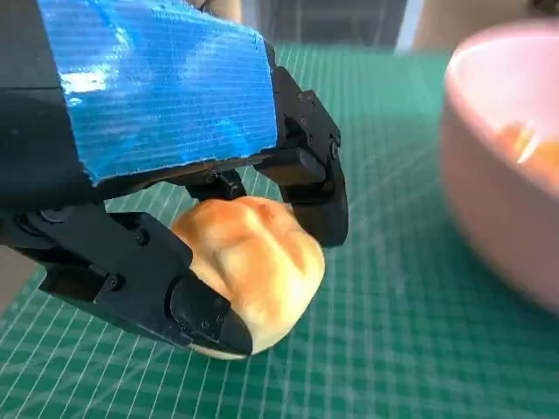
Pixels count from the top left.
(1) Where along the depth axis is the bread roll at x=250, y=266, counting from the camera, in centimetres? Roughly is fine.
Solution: It's 13 cm away.
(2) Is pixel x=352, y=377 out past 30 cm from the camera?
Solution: No.
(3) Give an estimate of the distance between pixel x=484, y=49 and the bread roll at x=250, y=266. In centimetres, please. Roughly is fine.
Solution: I get 18 cm.
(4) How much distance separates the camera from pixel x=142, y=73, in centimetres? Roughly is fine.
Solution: Close to 6 cm.
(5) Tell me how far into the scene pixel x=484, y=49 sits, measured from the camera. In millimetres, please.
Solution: Roughly 191 mm from the viewpoint.
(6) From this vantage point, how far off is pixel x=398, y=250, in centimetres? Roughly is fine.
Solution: 21 cm.
